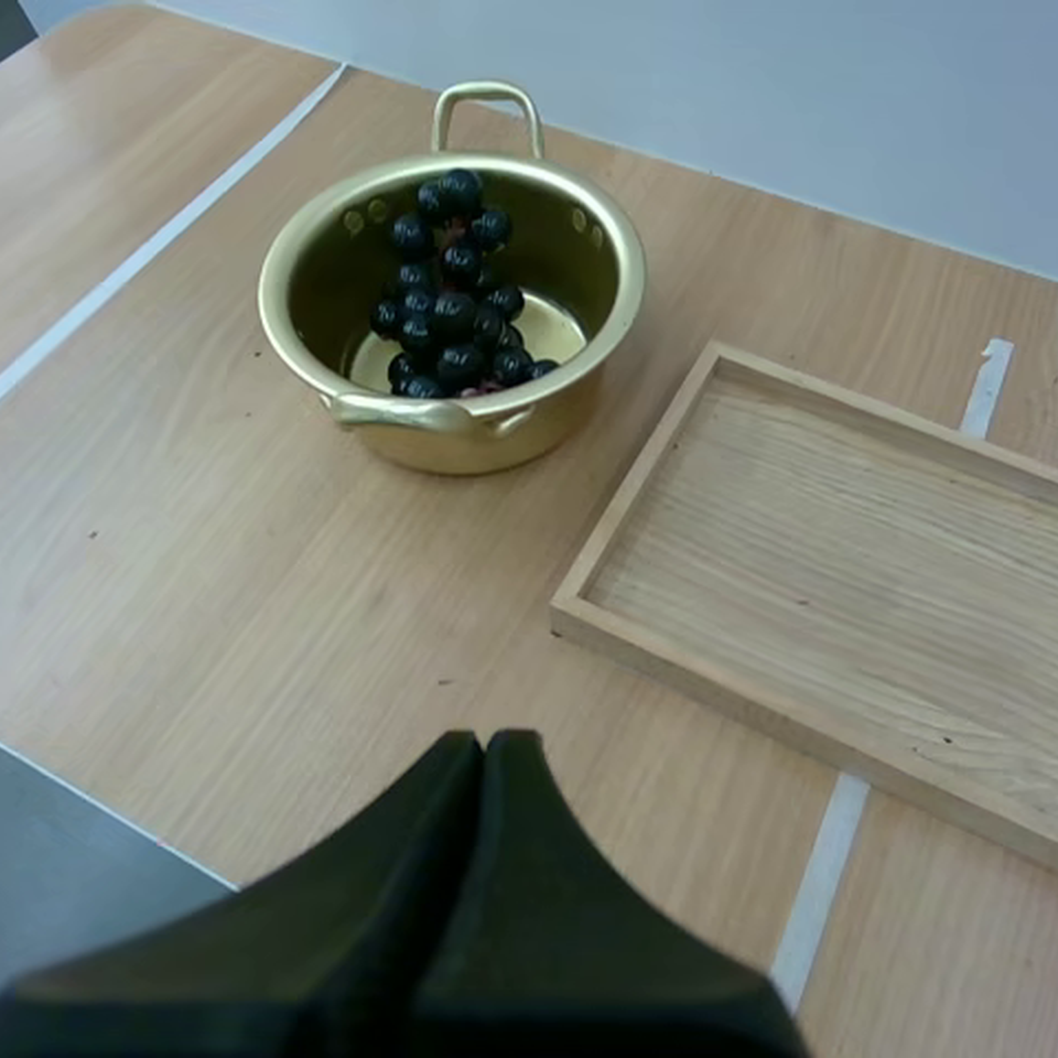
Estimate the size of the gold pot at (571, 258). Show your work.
Physical size ≈ 16.1 cm
Opposite edges: (359, 172), (571, 429)
Size in the image = √((571 − 359)² + (429 − 172)²) = 333 px
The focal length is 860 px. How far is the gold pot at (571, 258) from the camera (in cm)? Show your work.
Distance from the camera = focal length × physical size ÷ size in the image = 860 × 16.1 ÷ 333 = 41.6 cm
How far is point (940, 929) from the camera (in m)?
0.30
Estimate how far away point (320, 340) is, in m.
0.40
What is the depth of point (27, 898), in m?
0.97
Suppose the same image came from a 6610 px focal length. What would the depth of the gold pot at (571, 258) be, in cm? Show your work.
Distance from the camera = focal length × physical size ÷ size in the image = 6610 × 16.1 ÷ 333 = 319.6 cm
